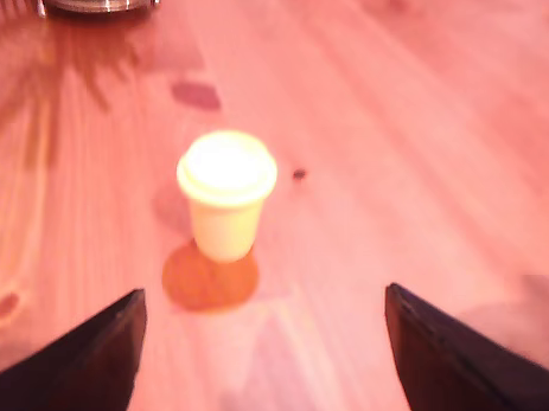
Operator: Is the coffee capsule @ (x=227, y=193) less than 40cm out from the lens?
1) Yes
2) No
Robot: 1)
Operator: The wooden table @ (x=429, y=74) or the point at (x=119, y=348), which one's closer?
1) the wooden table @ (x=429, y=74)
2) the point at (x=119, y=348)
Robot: 2)
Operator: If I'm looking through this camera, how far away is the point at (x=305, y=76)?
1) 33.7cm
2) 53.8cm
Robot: 1)
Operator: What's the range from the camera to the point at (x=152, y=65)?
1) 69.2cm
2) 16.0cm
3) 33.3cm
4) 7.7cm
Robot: 3)
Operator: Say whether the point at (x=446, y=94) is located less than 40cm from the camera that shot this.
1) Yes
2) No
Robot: 1)
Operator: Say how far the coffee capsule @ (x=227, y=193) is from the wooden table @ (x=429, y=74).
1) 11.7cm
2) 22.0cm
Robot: 2)
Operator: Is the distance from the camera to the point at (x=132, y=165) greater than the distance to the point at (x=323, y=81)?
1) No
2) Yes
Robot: 1)
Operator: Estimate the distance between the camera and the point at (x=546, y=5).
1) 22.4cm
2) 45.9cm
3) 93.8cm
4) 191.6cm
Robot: 2)
